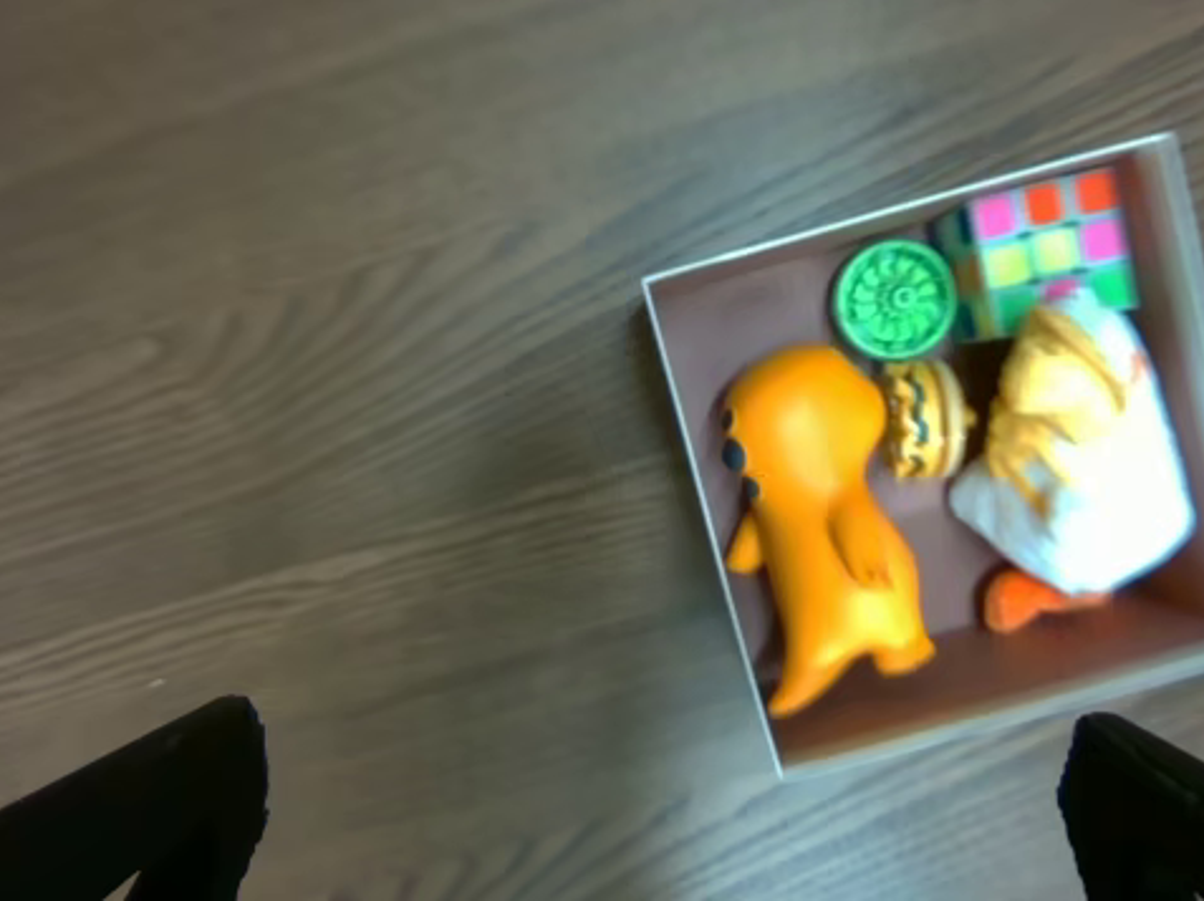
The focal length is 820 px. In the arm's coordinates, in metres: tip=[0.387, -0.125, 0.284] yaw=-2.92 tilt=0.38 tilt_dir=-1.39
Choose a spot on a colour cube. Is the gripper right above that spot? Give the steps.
Colour cube: at (1033, 235)
Where the gripper would land: (658, 478)
Gap right in the picture ≈ 0.144 m
Gap up in the picture ≈ 0.102 m
Picture right, in the arm's axes = (cos(yaw), sin(yaw)) = (cos(-2.92), sin(-2.92)) = (-0.976, -0.220)
Picture up, in the arm's axes = (-sin(yaw), cos(yaw)) = (0.220, -0.976)
Move = gap right × picture right + gap up × picture up = 0.144 × (-0.976, -0.220) + 0.102 × (0.220, -0.976) = (-0.118, -0.131) m
Target = tip + move = (0.387, -0.125) + (-0.118, -0.131) = (0.269, -0.256) m
Length of the move = √((-0.118)² + (-0.131)²) = 0.176 m
Lined up (within 0.02 m)? 0.176 ≥ 0.02, so no
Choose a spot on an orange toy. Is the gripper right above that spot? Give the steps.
Orange toy: at (803, 410)
Where the gripper would land: (658, 478)
Gap right in the picture ≈ 0.056 m
Gap up in the picture ≈ 0.034 m
Picture right, in the arm's axes = (cos(yaw), sin(yaw)) = (cos(-2.92), sin(-2.92)) = (-0.976, -0.220)
Picture up, in the arm's axes = (-sin(yaw), cos(yaw)) = (0.220, -0.976)
Move = gap right × picture right + gap up × picture up = 0.056 × (-0.976, -0.220) + 0.034 × (0.220, -0.976) = (-0.047, -0.046) m
Target = tip + move = (0.387, -0.125) + (-0.047, -0.046) = (0.340, -0.171) m
Length of the move = √((-0.047)² + (-0.046)²) = 0.066 m
Lined up (within 0.02 m)? 0.066 ≥ 0.02, so no
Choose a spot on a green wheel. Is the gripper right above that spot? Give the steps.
Green wheel: at (894, 291)
Where the gripper would land: (658, 478)
Gap right in the picture ≈ 0.100 m
Gap up in the picture ≈ 0.083 m
Picture right, in the arm's axes = (cos(yaw), sin(yaw)) = (cos(-2.92), sin(-2.92)) = (-0.976, -0.220)
Picture up, in the arm's axes = (-sin(yaw), cos(yaw)) = (0.220, -0.976)
Move = gap right × picture right + gap up × picture up = 0.100 × (-0.976, -0.220) + 0.083 × (0.220, -0.976) = (-0.079, -0.103) m
Target = tip + move = (0.387, -0.125) + (-0.079, -0.103) = (0.308, -0.228) m
Length of the move = √((-0.079)² + (-0.103)²) = 0.130 m
Lined up (within 0.02 m)? 0.130 ≥ 0.02, so no
